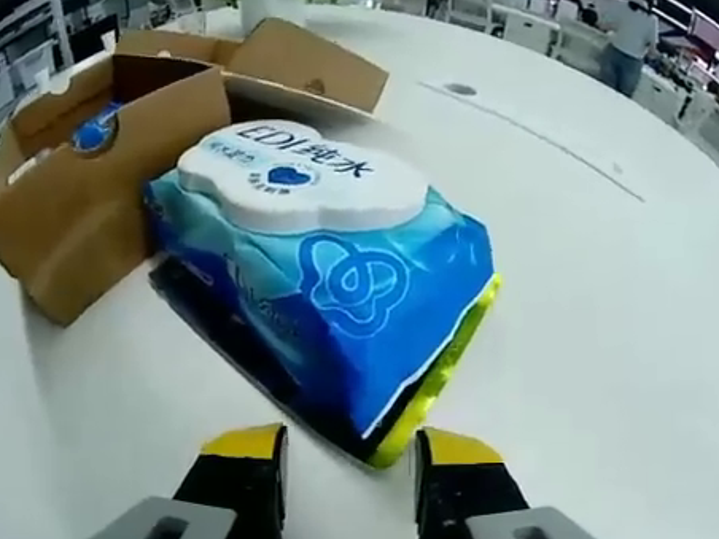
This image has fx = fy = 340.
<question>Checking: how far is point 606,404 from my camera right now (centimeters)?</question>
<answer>about 13 centimeters</answer>
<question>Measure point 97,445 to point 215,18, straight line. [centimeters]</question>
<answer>about 141 centimeters</answer>
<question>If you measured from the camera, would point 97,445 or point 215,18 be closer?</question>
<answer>point 97,445</answer>
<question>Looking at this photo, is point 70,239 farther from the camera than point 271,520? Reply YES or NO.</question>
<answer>YES</answer>
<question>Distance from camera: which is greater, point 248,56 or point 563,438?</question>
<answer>point 248,56</answer>
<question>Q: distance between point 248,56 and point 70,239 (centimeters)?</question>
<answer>about 14 centimeters</answer>
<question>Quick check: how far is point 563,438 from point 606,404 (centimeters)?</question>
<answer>about 3 centimeters</answer>
